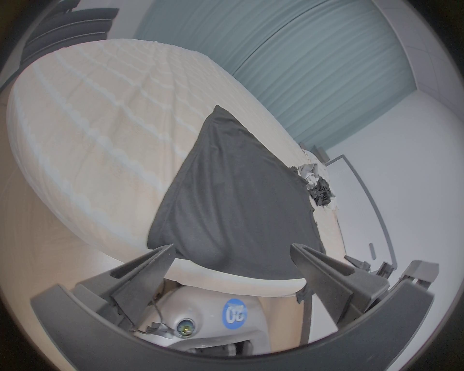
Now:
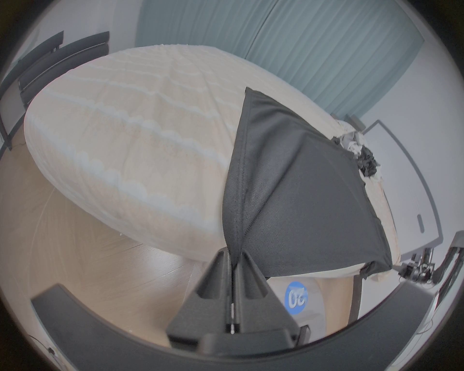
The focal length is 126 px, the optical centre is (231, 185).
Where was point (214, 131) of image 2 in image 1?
[161, 154]
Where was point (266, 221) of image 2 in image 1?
[189, 246]
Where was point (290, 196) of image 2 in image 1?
[218, 225]
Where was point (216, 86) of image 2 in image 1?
[183, 104]
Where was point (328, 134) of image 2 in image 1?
[288, 163]
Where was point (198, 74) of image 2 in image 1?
[171, 87]
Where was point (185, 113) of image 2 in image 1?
[139, 132]
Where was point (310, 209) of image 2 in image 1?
[237, 238]
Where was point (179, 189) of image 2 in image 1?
[116, 209]
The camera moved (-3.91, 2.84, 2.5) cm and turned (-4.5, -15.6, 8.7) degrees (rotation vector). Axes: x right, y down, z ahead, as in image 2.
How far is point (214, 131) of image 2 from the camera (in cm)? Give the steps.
Match in image 1: (161, 154)
Lens distortion: too large to triangulate
Depth ≈ 16.8 cm
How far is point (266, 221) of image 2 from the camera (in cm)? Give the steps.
Match in image 1: (189, 246)
Lens distortion: too large to triangulate
Depth ≈ 13.3 cm
